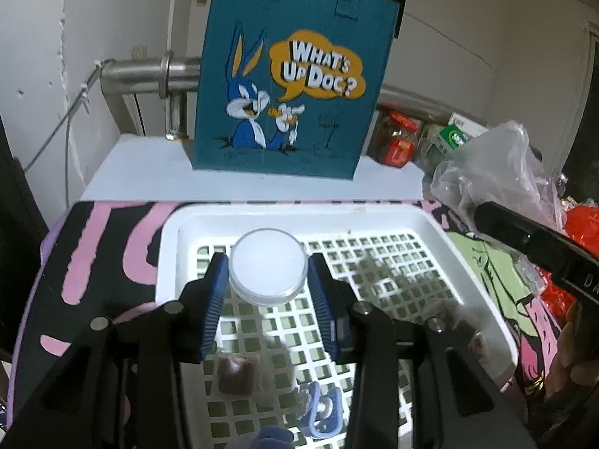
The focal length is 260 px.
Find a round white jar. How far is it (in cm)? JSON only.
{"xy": [268, 266], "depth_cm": 11.6}
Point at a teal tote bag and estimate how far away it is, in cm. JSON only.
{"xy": [288, 79], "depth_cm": 32.0}
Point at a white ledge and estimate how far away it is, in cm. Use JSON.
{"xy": [139, 170], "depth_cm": 32.8}
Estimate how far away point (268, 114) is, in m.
0.342
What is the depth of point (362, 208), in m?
0.277
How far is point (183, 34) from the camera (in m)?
1.013
